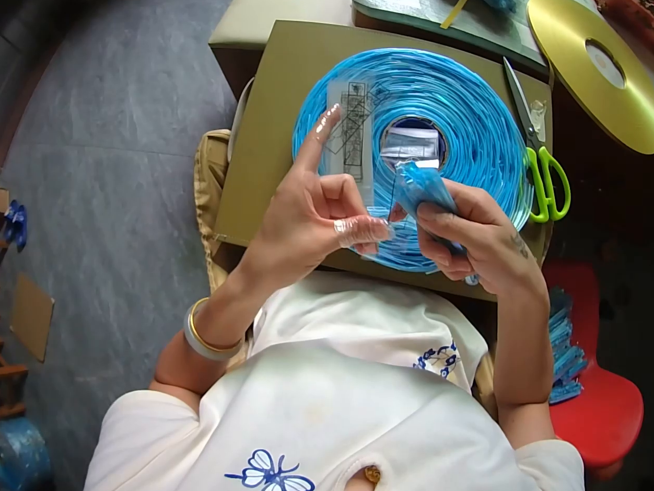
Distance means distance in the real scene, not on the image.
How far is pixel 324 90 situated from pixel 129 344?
103.6 cm

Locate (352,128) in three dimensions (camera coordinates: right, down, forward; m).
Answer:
(0.031, -0.137, 0.359)

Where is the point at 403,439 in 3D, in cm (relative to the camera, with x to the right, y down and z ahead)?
(5.1, 12.5, 17.6)

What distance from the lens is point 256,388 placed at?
21.8 centimetres

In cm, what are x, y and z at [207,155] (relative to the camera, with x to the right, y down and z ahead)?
(-16.7, -12.6, 41.5)

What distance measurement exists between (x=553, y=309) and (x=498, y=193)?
1.300 ft

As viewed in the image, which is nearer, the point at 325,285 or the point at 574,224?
the point at 325,285

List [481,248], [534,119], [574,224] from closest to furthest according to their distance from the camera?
[481,248], [534,119], [574,224]

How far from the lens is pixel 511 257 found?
0.644ft

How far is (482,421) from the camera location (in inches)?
8.19

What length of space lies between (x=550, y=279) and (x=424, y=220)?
1.000 m

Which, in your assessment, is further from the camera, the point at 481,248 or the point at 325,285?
the point at 325,285

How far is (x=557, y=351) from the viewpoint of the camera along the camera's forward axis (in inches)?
19.50

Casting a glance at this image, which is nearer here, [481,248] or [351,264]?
[481,248]

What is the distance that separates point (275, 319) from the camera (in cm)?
37.7

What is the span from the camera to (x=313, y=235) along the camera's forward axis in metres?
0.214

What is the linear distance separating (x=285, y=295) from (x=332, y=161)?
170 millimetres

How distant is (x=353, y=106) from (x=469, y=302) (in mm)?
296

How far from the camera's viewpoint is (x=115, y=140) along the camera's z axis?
1.073 meters

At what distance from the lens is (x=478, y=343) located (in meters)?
0.372

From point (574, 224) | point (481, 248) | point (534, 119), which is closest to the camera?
point (481, 248)

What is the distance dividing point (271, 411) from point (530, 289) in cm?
20.8

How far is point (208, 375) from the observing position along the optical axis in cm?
28.4
